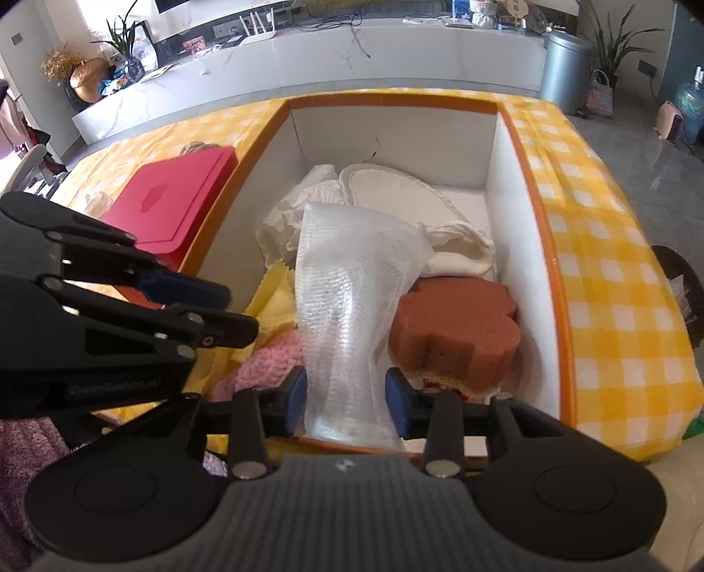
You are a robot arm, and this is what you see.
Say how much deeper point (479, 126) sits than point (207, 420). Roughly is fine. Say it as you would aloud.

Eighteen centimetres

Which is the closer of the two, point (202, 148) or point (566, 420)?

Point (566, 420)

Is point (206, 155) nearer to the point the photo was taken from than point (125, 140)?

Yes

How far away does point (211, 231) sit from the point where this was shot? Roughly is fine. Say it as you would aloud.

Twenty centimetres

What is the true 3D distance from point (207, 420) to point (206, 155)? Roughly is fine. Say it as you would aloud.

Twenty-three centimetres

